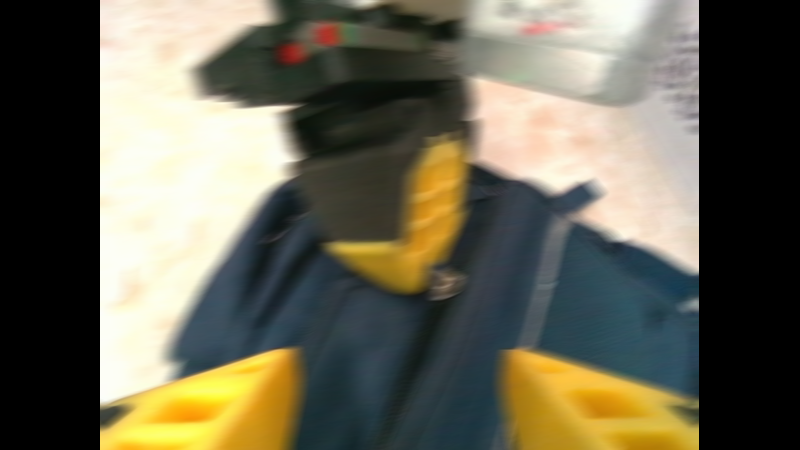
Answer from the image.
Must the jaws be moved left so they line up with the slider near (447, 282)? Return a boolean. False
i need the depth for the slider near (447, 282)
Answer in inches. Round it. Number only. 6
